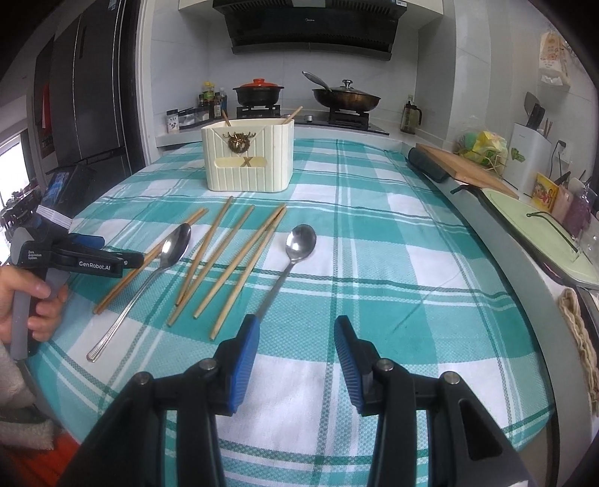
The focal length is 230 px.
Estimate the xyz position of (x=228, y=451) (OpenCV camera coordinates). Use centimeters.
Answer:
(-4.4, 12.4, 10.5)

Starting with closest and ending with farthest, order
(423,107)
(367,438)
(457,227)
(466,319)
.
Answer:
(367,438)
(466,319)
(457,227)
(423,107)

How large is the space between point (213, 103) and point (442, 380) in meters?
1.454

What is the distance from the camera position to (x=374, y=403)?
0.201 feet

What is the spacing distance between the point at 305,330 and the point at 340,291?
59 millimetres

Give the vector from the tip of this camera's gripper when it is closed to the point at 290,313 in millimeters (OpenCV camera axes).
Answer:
(-6, 12, 73)

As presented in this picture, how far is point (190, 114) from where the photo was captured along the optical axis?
0.845 metres

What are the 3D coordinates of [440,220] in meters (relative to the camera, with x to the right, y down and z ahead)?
(0.263, -0.070, 0.355)

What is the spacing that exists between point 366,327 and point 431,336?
6.6 cm

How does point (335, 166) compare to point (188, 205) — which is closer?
point (188, 205)

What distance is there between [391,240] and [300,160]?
0.377 meters

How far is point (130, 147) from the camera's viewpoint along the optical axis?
2.431 ft

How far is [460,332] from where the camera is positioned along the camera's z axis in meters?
0.178

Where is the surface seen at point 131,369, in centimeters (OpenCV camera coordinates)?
(-13.8, 9.2, 14.0)

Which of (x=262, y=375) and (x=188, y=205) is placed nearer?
(x=262, y=375)

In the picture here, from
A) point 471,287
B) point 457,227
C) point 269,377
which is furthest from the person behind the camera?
point 457,227

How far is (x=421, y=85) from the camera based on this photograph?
0.847 metres

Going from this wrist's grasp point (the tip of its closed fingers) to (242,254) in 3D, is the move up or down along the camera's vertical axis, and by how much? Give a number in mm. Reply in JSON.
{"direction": "up", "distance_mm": 42}

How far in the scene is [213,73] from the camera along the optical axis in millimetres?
1011

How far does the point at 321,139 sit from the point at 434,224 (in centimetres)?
56.9

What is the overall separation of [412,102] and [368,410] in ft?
4.808

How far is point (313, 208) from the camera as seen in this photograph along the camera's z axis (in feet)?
1.165

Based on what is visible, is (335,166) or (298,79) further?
(298,79)

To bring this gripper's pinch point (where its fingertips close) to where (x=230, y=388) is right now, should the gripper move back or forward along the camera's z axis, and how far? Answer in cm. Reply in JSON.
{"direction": "back", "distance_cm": 6.5}

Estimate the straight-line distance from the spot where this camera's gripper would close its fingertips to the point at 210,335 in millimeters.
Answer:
90

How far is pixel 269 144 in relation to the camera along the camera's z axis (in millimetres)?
342

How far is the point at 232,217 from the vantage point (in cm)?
33.1
